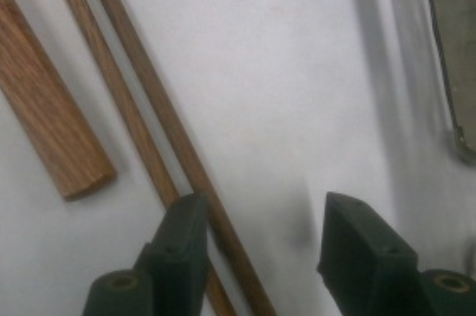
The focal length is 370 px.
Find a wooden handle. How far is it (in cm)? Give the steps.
Location: (78, 167)
Edge pixels: (8, 101), (56, 73)
Size in pixels = √((56 - 8)² + (101 - 73)²) = 56 px
True size ≈ 1.5 cm
Depth = focal length · true size / size in pixels = 370 · 1.5 / 56 = 9.9 cm
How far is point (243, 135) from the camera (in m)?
0.117
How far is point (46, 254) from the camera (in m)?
0.115
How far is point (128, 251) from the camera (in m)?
0.117
